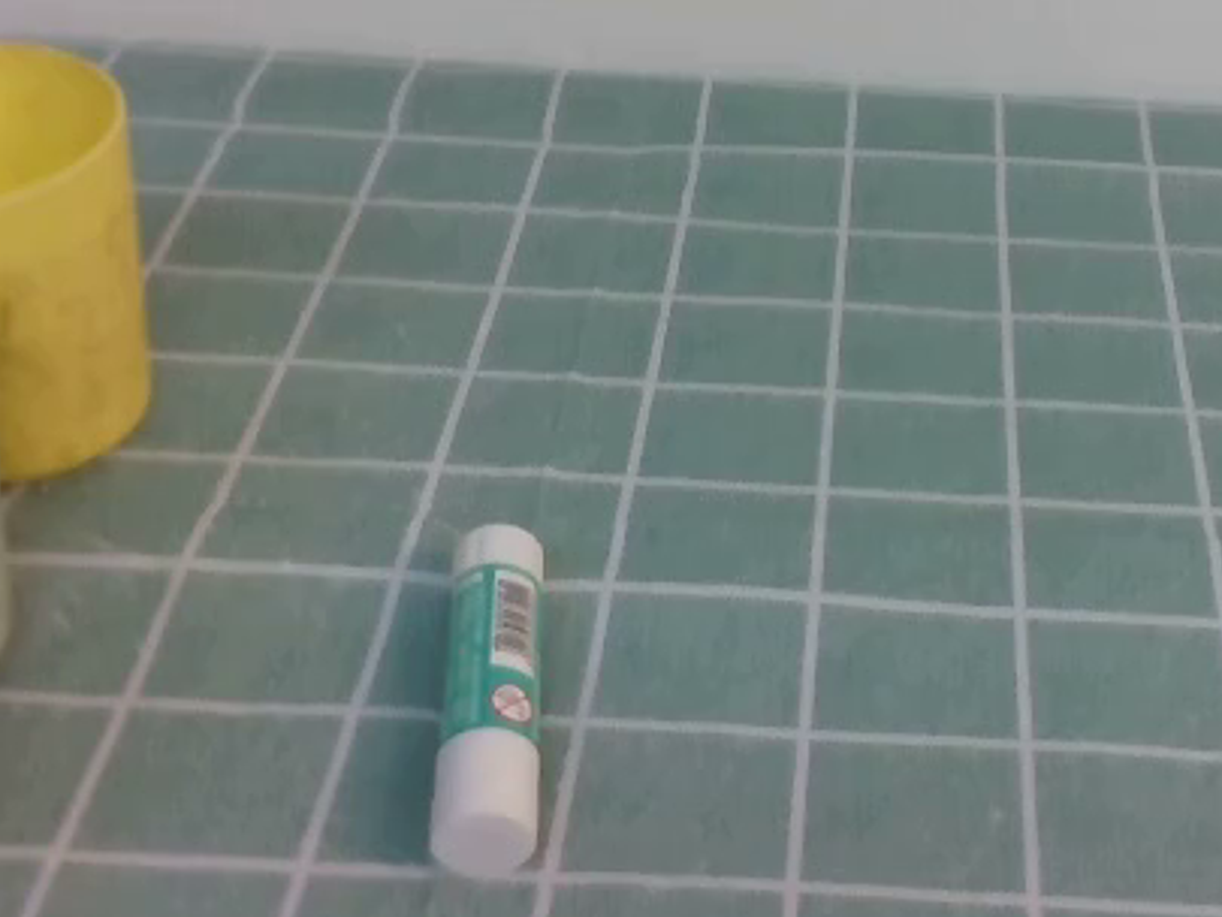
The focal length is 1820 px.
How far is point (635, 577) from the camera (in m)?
0.433
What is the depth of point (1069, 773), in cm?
39.6
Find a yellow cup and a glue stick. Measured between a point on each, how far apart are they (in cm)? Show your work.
Yellow cup: at (52, 345), depth ≈ 42.1 cm
Glue stick: at (487, 755), depth ≈ 36.2 cm
Difference in the image plane ≈ 13.9 cm
Depth difference = 42.1 - 36.2 = 5.9 cm
Total distance = sqrt(difference in the image plane^2 + depth difference^2) = sqrt(13.9^2 + 5.9^2) = 15.1 cm
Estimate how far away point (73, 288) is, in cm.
41.7
